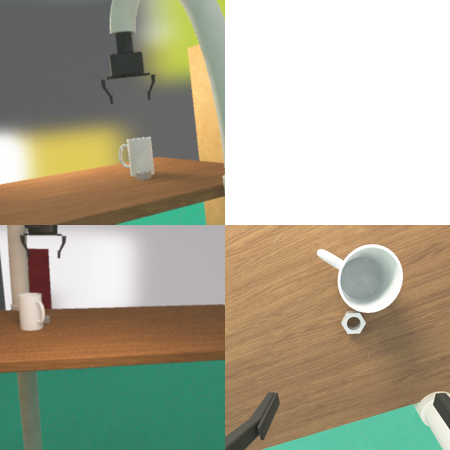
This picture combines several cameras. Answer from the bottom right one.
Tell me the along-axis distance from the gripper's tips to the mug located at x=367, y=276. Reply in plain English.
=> Measured along the approach axis, the fingertips are short of the mug located at x=367, y=276 by 0.224 m.
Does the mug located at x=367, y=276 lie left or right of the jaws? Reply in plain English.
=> The side of the gripper that the mug located at x=367, y=276 is on is the right.
